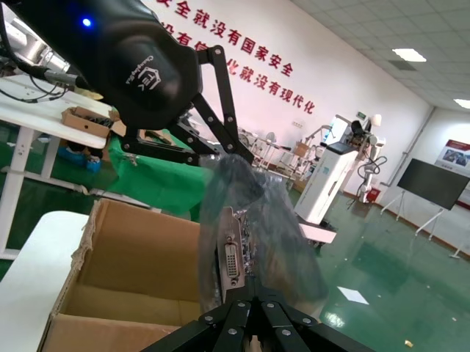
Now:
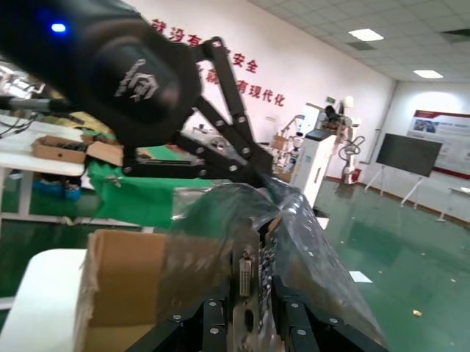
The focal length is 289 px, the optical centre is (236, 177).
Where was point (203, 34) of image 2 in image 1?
[244, 31]
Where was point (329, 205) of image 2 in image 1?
[340, 220]
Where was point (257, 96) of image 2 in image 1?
[287, 100]
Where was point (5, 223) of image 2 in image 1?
[27, 182]
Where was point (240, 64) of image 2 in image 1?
[276, 65]
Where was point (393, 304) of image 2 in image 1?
[385, 330]
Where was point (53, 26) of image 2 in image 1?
[84, 21]
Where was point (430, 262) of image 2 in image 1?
[434, 296]
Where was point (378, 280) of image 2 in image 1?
[375, 303]
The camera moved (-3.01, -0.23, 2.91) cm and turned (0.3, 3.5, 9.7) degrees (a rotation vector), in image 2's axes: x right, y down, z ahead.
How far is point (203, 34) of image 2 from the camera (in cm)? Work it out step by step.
Match in image 1: (244, 31)
Lens distortion: small
Without the rotation = (244, 31) rotated by (-0.3, -3.5, -9.7) degrees = (202, 35)
Disparity in x = 202 − 203 = -1 px, too small to triangulate
Estimated depth ≈ 578.0 cm
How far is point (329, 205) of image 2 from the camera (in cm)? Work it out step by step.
Match in image 1: (340, 220)
Lens distortion: small
Without the rotation = (340, 220) rotated by (-0.3, -3.5, -9.7) degrees = (326, 204)
Disparity in x = 326 − 329 = -3 px, too small to triangulate
Estimated depth ≈ 489.7 cm
